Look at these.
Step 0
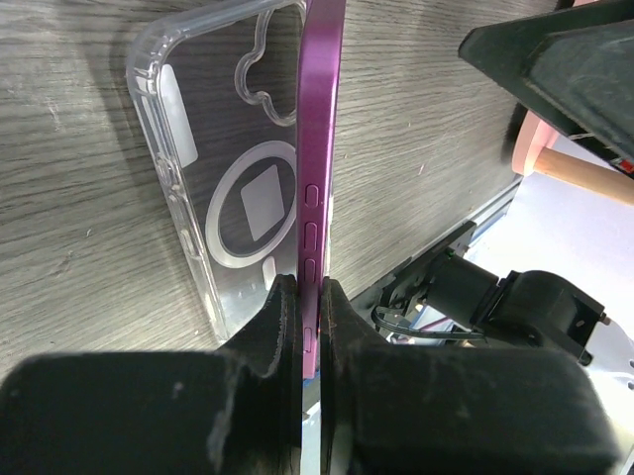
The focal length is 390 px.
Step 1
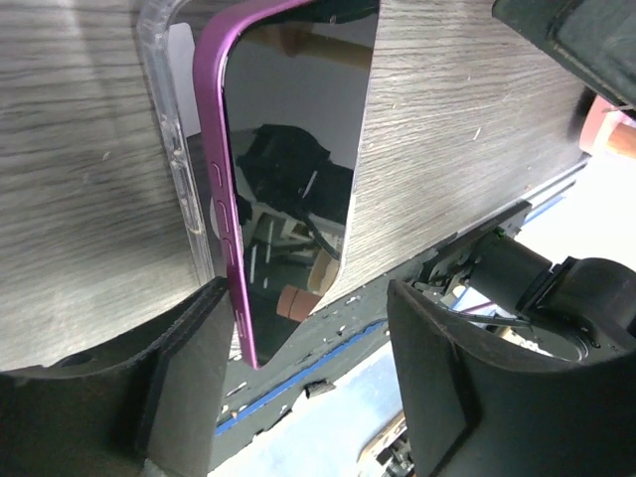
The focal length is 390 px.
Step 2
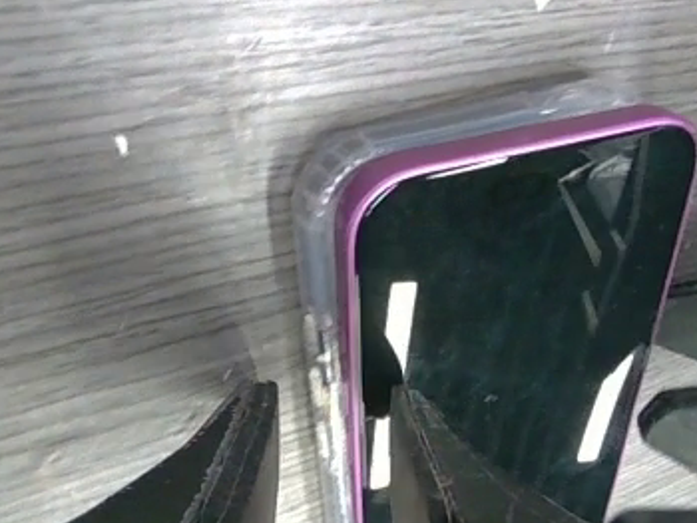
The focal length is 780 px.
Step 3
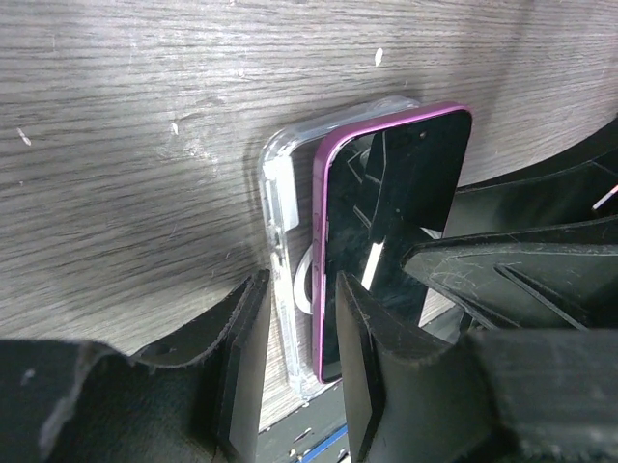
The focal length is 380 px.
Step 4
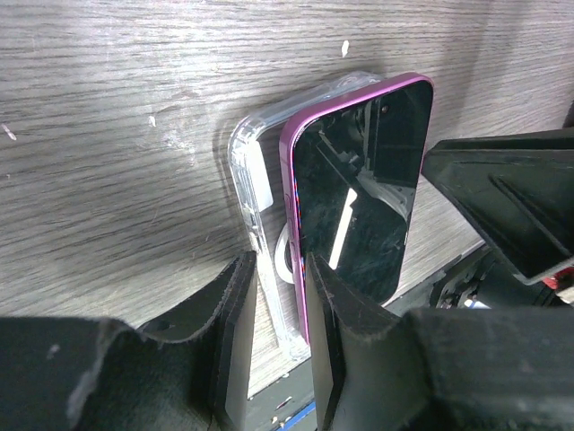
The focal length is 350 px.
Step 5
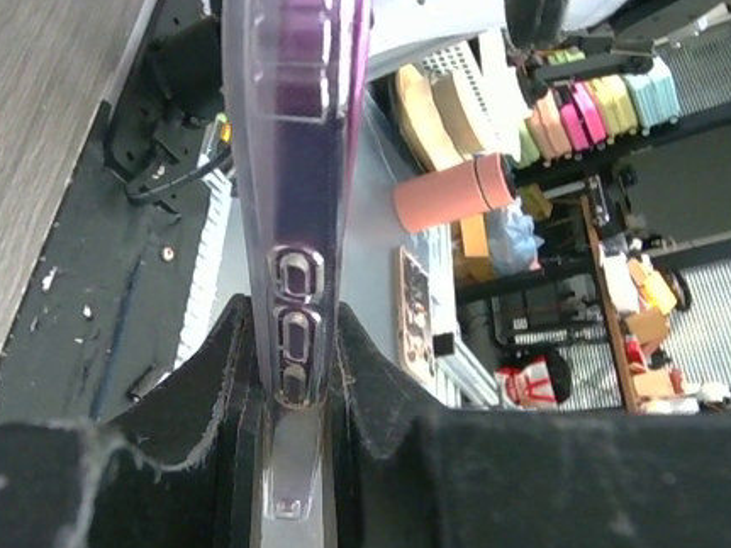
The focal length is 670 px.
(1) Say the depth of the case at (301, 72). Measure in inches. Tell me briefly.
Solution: 2.9 in, roughly.
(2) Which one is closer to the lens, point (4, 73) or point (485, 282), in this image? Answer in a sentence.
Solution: I'd say point (4, 73).
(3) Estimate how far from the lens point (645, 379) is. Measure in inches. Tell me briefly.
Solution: Depth: 106.1 in.
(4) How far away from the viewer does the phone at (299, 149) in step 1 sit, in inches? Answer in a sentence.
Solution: It's about 4.7 in away.
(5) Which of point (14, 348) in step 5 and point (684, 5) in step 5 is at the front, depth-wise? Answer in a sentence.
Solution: Point (14, 348) in step 5 sits closer.
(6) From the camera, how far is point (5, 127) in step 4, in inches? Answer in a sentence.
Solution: I'd estimate 3.2 in.
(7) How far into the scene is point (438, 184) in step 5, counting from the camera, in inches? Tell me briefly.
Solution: Maybe 31.1 in.
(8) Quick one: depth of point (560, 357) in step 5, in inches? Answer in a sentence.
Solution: The depth is 134.6 in.
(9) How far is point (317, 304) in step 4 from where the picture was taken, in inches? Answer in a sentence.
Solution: I'd estimate 3.9 in.
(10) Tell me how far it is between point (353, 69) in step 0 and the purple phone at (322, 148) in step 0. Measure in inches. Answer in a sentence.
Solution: My estimate is 3.9 in.
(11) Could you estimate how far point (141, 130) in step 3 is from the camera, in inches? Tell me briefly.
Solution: Maybe 3.9 in.
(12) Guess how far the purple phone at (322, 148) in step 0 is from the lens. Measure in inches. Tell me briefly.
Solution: Approximately 3.5 in.
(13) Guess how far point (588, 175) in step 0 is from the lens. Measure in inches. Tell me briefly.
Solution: 17.5 in or so.
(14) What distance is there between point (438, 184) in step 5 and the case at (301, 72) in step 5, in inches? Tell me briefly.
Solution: Approximately 28.6 in.
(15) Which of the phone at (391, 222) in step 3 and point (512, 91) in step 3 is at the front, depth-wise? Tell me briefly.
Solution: the phone at (391, 222) in step 3
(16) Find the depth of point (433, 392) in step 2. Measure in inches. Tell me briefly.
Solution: Looks like 6.0 in.
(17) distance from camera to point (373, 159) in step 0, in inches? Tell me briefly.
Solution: Maybe 8.7 in.
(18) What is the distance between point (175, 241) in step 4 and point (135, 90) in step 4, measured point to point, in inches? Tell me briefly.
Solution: Best guess: 2.1 in.
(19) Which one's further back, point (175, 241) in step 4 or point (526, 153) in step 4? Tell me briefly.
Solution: Farther: point (526, 153) in step 4
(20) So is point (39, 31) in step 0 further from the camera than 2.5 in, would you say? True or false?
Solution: true
